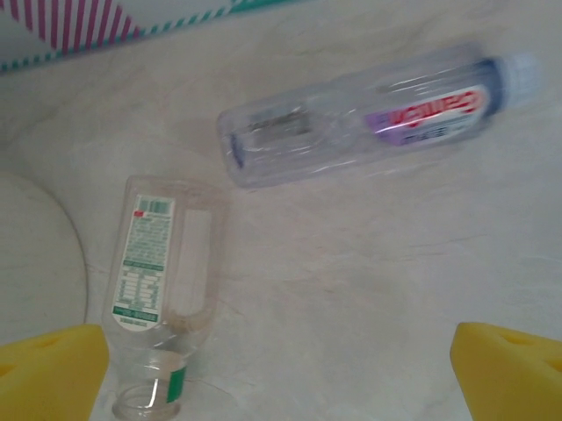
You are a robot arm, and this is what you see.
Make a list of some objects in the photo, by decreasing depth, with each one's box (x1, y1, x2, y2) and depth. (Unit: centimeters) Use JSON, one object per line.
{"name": "white patterned box", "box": [0, 0, 289, 72], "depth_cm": 29.3}
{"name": "clear plastic bottle", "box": [103, 176, 228, 421], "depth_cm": 19.1}
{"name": "clear plastic bottle", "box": [218, 43, 539, 187], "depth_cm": 18.0}

